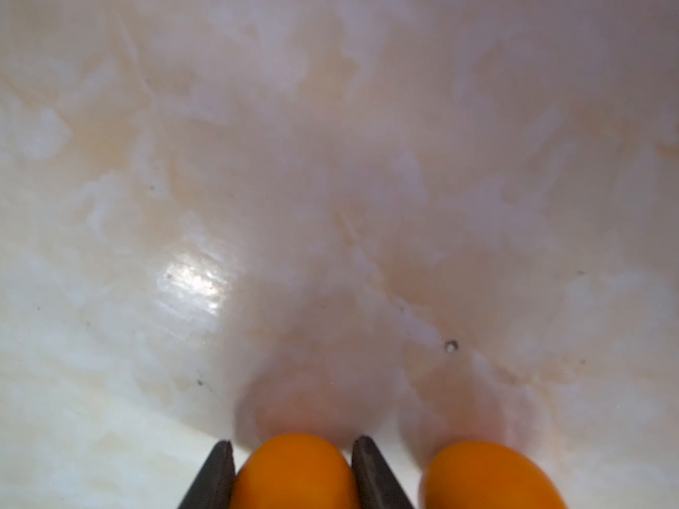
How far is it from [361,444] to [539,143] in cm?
7.5

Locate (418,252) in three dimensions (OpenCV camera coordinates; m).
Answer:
(0.017, 0.000, 0.084)

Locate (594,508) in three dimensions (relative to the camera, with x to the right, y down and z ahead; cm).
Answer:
(7.2, 6.8, 11.0)

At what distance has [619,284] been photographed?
89mm

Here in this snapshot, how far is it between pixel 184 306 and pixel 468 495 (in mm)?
78

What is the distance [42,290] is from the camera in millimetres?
82

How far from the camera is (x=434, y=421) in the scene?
0.099 meters

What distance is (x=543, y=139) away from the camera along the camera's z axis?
7.8 centimetres

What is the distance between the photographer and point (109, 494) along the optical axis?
0.104 meters

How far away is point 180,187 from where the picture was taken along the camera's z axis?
0.076 m

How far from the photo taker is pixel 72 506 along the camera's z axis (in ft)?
0.343

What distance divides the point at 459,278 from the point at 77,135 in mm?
92

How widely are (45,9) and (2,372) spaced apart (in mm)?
89

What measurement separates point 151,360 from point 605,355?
0.115m

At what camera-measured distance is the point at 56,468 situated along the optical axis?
0.327 ft

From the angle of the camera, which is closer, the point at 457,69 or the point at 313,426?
the point at 457,69

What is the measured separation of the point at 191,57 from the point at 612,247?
0.322ft

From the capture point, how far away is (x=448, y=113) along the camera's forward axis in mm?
75

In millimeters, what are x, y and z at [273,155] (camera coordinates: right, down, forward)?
(-15, -20, 75)

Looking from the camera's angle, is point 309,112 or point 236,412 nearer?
point 309,112
